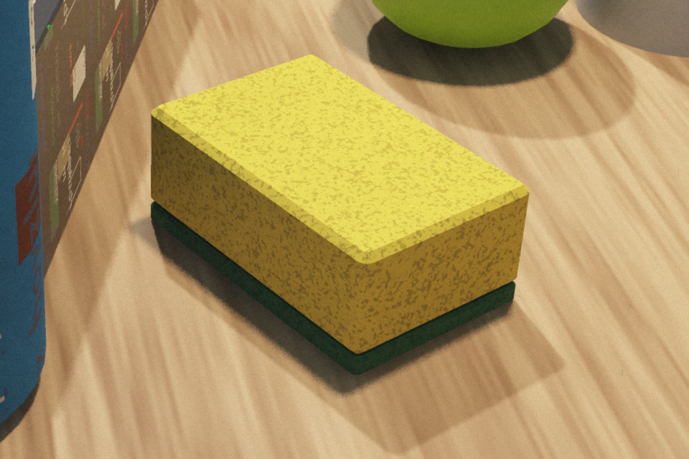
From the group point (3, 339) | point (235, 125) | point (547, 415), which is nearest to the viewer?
point (3, 339)

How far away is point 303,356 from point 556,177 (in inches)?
4.79

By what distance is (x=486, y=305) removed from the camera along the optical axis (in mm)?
458

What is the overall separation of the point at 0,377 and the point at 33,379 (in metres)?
0.018

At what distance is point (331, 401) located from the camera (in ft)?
1.396

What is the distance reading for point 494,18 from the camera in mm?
556

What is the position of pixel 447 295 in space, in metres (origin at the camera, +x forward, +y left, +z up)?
(0.444, -0.027, -0.017)

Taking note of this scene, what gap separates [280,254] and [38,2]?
91mm

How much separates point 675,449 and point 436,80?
7.46 inches

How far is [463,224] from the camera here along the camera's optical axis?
43.4cm

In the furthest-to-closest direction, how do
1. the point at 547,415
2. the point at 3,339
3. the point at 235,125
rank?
the point at 235,125, the point at 547,415, the point at 3,339

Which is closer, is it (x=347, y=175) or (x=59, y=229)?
(x=347, y=175)

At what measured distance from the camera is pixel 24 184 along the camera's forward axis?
38.1 centimetres

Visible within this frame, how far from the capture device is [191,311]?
45.3 centimetres

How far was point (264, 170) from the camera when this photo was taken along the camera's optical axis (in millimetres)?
444

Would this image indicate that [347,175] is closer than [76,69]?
Yes

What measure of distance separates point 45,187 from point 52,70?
1.22 inches

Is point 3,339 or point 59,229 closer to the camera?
point 3,339

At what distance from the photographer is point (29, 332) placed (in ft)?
1.322

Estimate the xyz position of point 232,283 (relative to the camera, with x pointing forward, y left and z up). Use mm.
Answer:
(465, 30, -15)

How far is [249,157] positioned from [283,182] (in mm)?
15

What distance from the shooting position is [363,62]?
0.577 metres

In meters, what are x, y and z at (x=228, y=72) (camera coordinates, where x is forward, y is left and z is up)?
(0.565, 0.038, 0.052)
